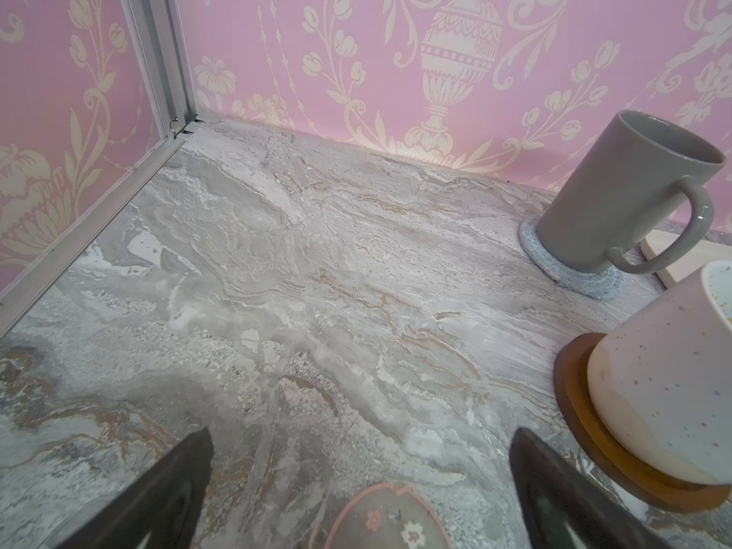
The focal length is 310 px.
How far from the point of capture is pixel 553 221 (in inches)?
12.06

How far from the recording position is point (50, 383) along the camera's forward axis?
0.165m

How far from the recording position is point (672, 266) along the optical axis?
345 mm

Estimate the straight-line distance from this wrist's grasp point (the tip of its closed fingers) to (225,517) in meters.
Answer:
0.101

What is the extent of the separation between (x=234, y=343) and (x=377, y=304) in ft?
0.344

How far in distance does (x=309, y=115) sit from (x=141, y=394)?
0.344 meters

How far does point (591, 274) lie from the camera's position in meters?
0.305

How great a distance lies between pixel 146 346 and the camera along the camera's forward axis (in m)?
0.187

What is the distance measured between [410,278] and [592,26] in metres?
0.311

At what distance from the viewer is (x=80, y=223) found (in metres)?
0.291

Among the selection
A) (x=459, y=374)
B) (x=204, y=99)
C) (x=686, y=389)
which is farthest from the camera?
(x=204, y=99)

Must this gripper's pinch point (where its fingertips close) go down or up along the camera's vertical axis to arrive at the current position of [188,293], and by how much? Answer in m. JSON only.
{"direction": "up", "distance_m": 0.037}

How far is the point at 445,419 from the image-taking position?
197mm

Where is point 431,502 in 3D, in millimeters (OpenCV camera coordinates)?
(35, 114, 167)

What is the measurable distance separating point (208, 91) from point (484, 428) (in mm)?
454

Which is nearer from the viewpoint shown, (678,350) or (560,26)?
(678,350)

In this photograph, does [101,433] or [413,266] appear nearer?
[101,433]

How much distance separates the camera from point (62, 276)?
20.3cm

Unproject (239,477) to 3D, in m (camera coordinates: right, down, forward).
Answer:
(-0.064, 0.096, 0.157)

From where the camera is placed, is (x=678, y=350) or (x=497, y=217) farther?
(x=497, y=217)

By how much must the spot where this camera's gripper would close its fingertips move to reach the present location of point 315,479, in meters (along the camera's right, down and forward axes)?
(-0.024, 0.051, 0.068)

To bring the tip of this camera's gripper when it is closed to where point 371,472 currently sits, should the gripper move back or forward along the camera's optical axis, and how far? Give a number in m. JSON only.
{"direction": "forward", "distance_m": 0.075}

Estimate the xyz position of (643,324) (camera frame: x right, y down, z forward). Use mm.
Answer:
(160, 27, 181)

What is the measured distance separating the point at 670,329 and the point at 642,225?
0.138m

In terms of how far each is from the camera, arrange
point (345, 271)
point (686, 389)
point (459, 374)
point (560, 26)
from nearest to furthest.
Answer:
1. point (686, 389)
2. point (459, 374)
3. point (345, 271)
4. point (560, 26)

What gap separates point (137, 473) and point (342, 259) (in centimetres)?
17.8

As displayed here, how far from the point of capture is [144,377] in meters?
0.176
